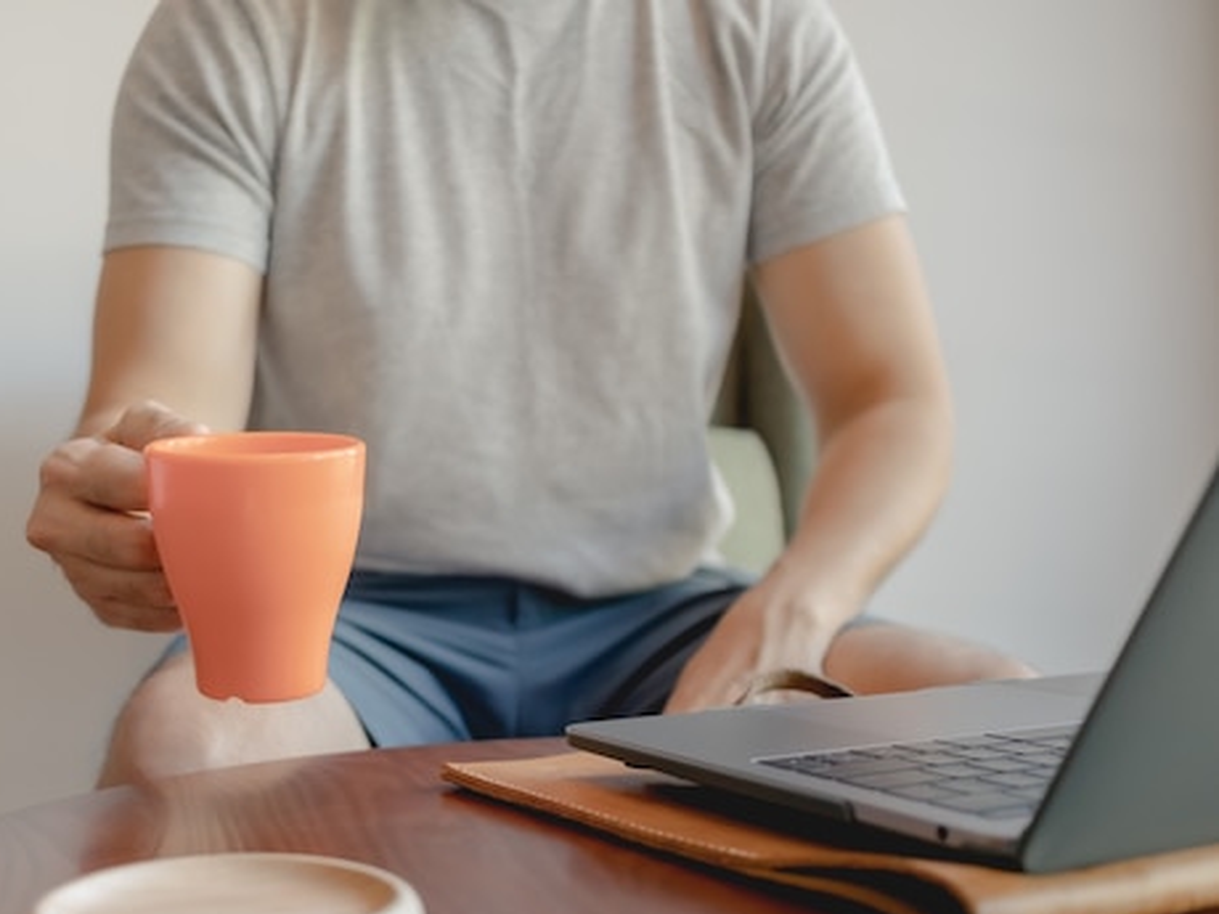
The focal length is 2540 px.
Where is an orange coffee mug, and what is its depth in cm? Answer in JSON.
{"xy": [258, 552], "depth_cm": 99.2}
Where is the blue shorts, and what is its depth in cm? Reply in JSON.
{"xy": [512, 653], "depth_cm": 146.5}
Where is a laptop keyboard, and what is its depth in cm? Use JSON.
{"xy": [950, 769], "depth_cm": 94.1}
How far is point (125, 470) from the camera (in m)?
1.120
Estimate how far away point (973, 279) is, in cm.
213.9
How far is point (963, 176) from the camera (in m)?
2.123
